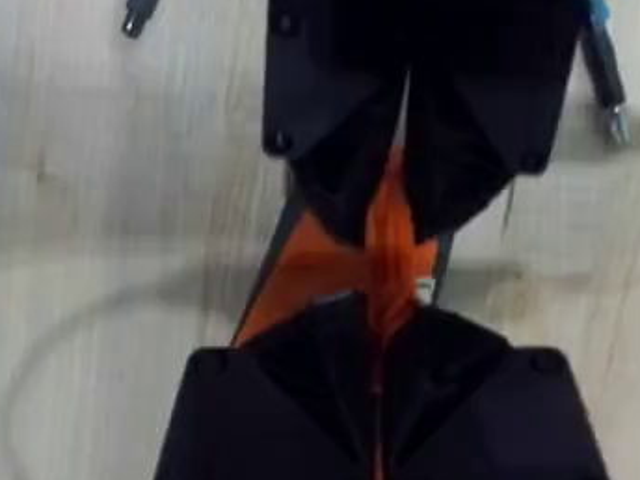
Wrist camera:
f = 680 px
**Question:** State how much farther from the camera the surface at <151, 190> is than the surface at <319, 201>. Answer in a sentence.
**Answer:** I'd say 0.078 m.

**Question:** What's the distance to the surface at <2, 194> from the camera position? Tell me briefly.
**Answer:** 0.309 m, roughly.

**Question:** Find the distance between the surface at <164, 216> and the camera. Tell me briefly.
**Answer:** Roughly 0.312 m from the viewpoint.

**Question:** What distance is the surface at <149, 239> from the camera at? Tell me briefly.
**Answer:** Looks like 0.312 m.

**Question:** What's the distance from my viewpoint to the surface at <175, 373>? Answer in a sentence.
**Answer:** It's roughly 0.315 m from the lens.

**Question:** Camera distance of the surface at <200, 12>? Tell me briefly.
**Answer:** 0.308 m or so.

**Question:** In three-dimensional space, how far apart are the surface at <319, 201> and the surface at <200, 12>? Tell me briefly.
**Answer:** Somewhere around 0.126 m.

